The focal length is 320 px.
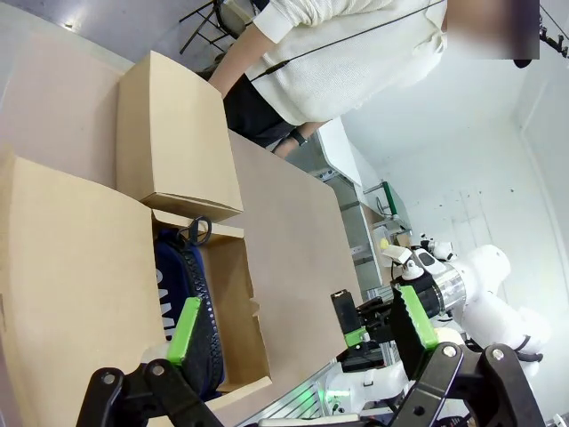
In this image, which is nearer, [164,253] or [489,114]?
[164,253]

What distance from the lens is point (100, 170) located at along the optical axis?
38.8 cm

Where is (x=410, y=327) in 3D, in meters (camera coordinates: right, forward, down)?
(0.046, 0.107, 0.040)

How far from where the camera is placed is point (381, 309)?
20.84 inches

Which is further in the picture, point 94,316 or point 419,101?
point 419,101

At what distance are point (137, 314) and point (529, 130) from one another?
146.90 inches

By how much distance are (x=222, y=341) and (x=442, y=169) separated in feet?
10.798

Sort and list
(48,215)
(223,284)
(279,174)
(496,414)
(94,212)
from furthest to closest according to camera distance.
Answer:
1. (279,174)
2. (223,284)
3. (94,212)
4. (48,215)
5. (496,414)

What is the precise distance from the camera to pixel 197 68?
1.969 metres

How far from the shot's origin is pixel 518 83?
234.1 centimetres

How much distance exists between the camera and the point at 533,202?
2608mm

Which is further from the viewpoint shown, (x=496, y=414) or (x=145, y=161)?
(x=145, y=161)

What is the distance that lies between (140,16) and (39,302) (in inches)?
79.48

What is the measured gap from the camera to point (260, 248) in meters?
0.693

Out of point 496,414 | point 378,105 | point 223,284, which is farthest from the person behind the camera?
point 378,105

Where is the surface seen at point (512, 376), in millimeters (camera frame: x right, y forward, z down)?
(66, 69, 46)

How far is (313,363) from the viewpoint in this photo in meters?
0.735

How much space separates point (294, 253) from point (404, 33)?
0.614 m

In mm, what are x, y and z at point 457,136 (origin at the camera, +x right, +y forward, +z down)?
(1895, 3118, -897)

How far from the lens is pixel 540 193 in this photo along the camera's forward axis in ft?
8.491

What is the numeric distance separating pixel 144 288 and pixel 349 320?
33.6cm

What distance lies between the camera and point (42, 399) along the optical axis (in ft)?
0.465

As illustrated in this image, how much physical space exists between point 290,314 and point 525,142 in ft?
11.352
